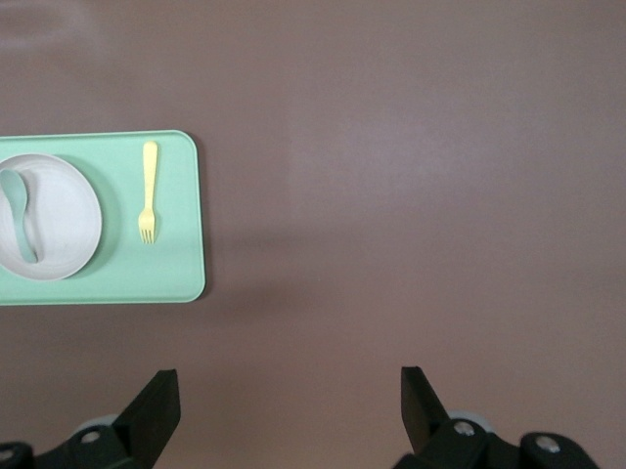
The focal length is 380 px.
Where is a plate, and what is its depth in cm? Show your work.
Location: (64, 215)
Edges: (50, 155), (50, 279)
Apparent size = 279 - 155 = 124 px
Actual size ≈ 19.5 cm
Distance = focal length · actual size / apparent size = 380 · 19.5 / 124 = 59.8 cm
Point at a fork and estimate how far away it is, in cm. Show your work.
Location: (147, 217)
Edges: (146, 242), (148, 142)
Apparent size = √((148 - 146)² + (242 - 142)²) = 100 px
Actual size ≈ 15.4 cm
Distance = focal length · actual size / apparent size = 380 · 15.4 / 100 = 58.5 cm
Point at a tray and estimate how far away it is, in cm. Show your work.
Location: (129, 271)
Edges: (100, 134), (102, 302)
Apparent size = √((102 - 100)² + (302 - 134)²) = 168 px
Actual size ≈ 26.5 cm
Distance = focal length · actual size / apparent size = 380 · 26.5 / 168 = 59.9 cm
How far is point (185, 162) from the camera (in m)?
0.573
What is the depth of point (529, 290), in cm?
57.4
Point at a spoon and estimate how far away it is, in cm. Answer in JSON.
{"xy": [12, 183], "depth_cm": 56.6}
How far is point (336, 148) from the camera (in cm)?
56.2
